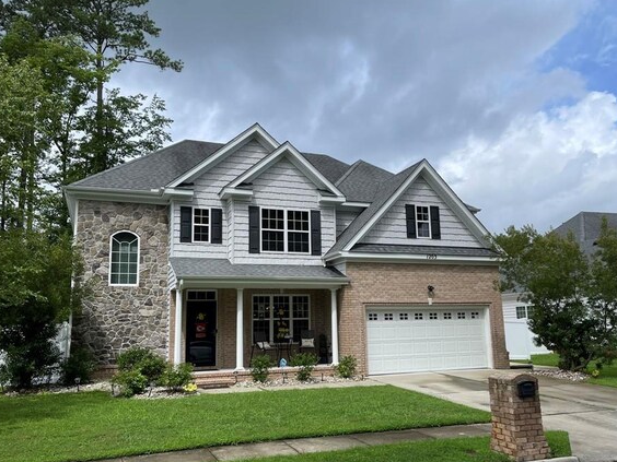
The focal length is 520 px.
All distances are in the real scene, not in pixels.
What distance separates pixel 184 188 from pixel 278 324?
5.37 m

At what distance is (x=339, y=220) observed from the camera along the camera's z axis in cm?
1918

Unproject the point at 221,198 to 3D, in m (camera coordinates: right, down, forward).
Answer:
(-2.84, -1.07, 17.12)

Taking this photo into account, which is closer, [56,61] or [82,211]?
[82,211]

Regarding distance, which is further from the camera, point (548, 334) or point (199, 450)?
point (548, 334)

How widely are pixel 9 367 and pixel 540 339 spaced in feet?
49.9

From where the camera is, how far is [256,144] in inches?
712

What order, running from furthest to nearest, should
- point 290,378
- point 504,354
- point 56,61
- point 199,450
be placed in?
point 56,61 → point 504,354 → point 290,378 → point 199,450

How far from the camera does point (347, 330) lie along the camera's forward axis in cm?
1604

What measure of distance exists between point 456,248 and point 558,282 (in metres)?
3.87

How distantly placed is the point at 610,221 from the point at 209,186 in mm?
26278

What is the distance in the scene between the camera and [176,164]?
18.8 metres

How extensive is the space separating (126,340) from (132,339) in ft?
0.63

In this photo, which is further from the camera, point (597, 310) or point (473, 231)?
point (473, 231)

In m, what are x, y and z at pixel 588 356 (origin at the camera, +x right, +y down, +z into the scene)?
(8.27, 3.72, 15.53)

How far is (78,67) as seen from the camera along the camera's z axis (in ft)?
86.3

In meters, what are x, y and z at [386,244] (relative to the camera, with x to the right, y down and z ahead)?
(2.60, 0.44, 17.44)

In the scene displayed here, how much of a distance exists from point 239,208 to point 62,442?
997cm

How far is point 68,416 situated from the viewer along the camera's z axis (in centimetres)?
984

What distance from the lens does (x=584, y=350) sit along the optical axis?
1558cm

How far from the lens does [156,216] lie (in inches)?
668

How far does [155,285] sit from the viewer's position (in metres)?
16.6

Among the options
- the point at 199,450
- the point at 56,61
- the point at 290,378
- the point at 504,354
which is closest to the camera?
the point at 199,450
